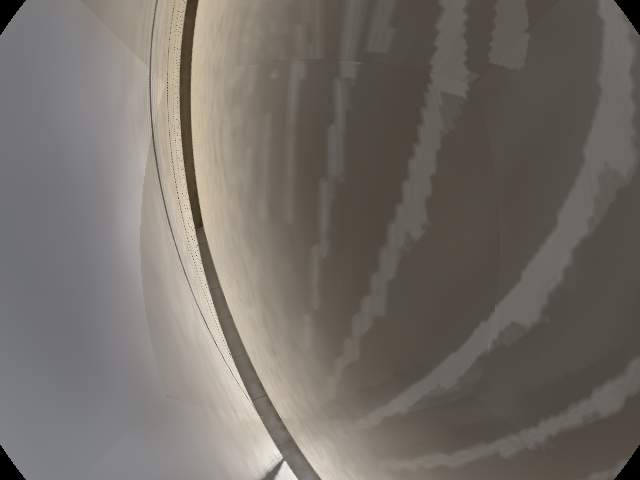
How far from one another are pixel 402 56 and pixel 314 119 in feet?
0.192

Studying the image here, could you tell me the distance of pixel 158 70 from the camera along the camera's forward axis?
19.4cm

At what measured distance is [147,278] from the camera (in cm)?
10.3

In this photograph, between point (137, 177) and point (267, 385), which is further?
point (267, 385)

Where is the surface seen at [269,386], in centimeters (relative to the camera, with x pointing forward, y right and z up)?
(72.0, -18.9, -54.7)

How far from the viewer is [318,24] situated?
0.256ft

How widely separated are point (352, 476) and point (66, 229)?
16.97 inches

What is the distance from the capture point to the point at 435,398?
0.242ft

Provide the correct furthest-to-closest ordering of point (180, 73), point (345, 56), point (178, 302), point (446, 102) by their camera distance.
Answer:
point (180, 73) > point (178, 302) > point (345, 56) > point (446, 102)

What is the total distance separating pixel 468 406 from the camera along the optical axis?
59 millimetres

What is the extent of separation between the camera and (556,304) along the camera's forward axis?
0.033 m

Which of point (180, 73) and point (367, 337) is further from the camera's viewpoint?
point (180, 73)

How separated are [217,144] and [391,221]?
0.417 metres

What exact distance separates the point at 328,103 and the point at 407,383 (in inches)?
5.36

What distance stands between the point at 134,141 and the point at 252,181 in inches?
4.89

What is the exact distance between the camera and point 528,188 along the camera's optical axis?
37 millimetres

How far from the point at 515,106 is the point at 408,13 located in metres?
0.046

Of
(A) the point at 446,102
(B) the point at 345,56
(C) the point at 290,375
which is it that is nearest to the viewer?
(A) the point at 446,102

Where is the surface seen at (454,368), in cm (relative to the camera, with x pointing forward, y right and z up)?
(6.5, 5.0, -4.7)

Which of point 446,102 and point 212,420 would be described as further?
point 212,420

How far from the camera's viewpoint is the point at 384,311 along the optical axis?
0.309 ft

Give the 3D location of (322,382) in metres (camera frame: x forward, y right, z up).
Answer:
(0.190, 0.002, -0.136)

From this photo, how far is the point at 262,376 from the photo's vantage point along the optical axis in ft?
2.734
